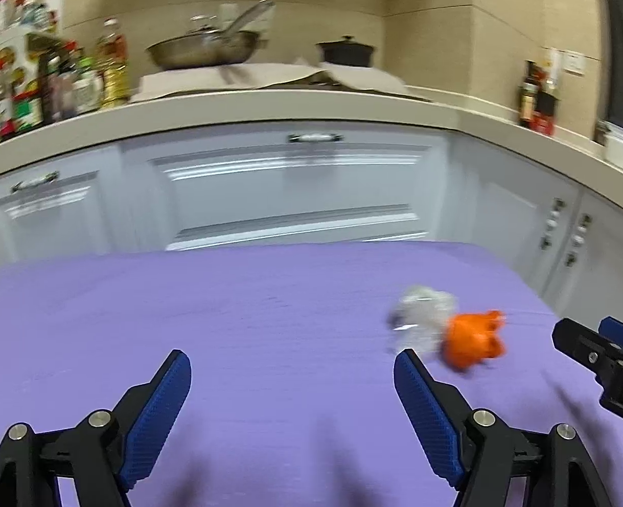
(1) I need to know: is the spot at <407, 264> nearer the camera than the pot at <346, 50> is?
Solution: yes
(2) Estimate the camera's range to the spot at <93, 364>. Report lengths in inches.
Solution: about 8in
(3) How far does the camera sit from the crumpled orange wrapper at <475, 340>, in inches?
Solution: about 8in
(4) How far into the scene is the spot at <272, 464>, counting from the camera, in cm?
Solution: about 16cm
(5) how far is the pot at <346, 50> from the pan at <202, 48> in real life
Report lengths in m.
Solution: about 0.42m
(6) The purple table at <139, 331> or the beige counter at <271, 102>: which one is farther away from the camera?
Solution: the beige counter
